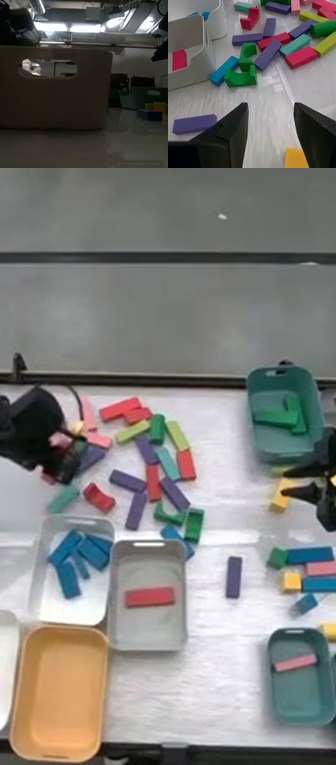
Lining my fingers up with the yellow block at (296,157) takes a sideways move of 5 cm to the right.
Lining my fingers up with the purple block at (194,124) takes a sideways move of 12 cm to the left.
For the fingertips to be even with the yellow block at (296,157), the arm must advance 7 cm.
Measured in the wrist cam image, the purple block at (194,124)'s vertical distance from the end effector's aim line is 11 cm down.
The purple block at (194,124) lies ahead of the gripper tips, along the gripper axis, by 13 cm.
